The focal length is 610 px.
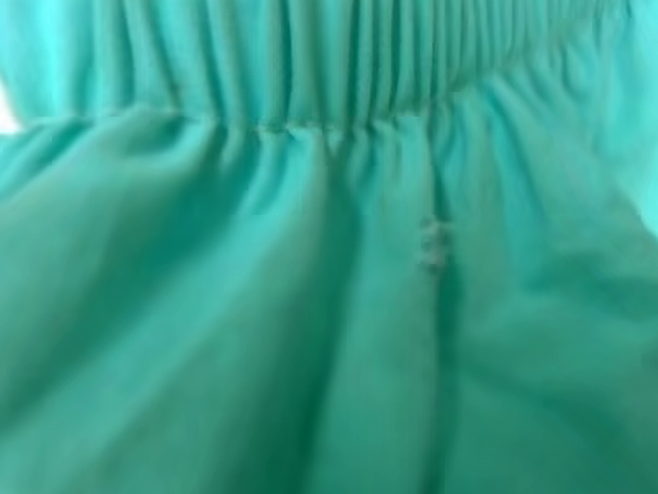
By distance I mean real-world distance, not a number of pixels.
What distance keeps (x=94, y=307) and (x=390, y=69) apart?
4.7cm

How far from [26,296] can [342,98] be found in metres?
0.044

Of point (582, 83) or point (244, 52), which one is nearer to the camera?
point (244, 52)

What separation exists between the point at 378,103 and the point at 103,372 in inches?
1.88

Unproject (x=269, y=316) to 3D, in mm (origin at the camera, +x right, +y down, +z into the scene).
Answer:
(-7, 8, 69)

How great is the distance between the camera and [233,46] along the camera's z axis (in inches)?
2.93

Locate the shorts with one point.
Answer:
[347, 379]

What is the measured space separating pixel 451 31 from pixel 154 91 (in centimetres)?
4.1

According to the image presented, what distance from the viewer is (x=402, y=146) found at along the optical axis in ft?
0.267

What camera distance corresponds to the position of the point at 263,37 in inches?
2.94

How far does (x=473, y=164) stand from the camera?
3.20 inches

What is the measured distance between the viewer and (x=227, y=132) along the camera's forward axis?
0.247ft

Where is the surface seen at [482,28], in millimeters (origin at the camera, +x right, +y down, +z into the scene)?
(22, -31, 89)

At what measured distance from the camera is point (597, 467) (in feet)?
0.199

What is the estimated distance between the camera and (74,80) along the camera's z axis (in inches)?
3.03

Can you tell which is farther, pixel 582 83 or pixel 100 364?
pixel 582 83

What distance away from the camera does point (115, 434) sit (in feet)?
0.204
